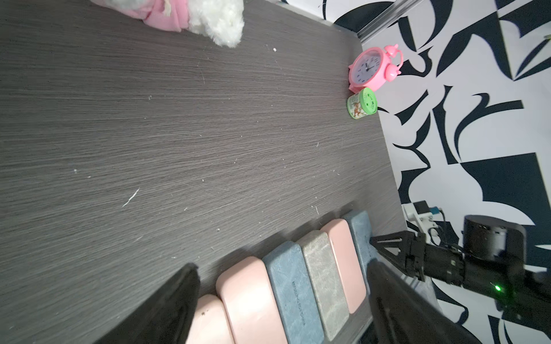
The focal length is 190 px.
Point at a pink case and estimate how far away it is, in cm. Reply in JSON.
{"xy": [337, 230], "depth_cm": 38.1}
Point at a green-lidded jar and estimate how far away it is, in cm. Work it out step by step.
Pixel: (362, 102)
Endpoints: (347, 108), (375, 98)
Apparent span = sqrt((375 - 347)^2 + (108 - 98)^2) = 30 px
Actual span ≈ 7.8 cm
Distance from the camera = focal length * actual span / apparent span = 190 * 7.8 / 30 = 49.4 cm
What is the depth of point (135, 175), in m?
0.233
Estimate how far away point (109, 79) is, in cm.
23.3
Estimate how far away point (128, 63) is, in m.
0.247
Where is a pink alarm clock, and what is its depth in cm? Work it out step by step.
Pixel: (372, 68)
Endpoints: (372, 47), (378, 88)
Apparent span = sqrt((378 - 372)^2 + (88 - 47)^2) = 41 px
Actual span ≈ 10.9 cm
Distance from the camera = focal length * actual span / apparent span = 190 * 10.9 / 41 = 50.5 cm
